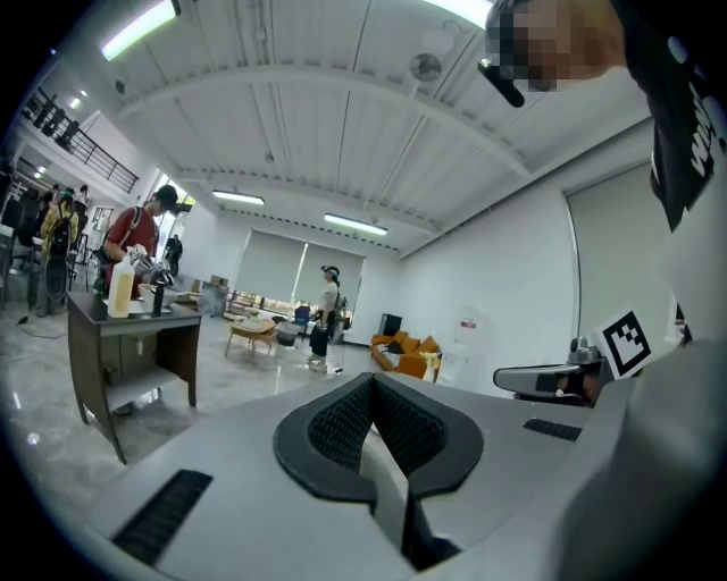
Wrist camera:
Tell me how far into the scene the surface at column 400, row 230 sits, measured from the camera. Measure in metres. Around 3.577 metres
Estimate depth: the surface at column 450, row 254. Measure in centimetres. Around 271.5 centimetres
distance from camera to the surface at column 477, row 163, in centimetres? Around 148.2 centimetres
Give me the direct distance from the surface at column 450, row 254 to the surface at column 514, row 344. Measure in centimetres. Around 178.8 centimetres
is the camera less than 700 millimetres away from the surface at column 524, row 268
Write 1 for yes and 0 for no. 0
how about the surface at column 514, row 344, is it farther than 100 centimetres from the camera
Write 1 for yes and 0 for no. 1
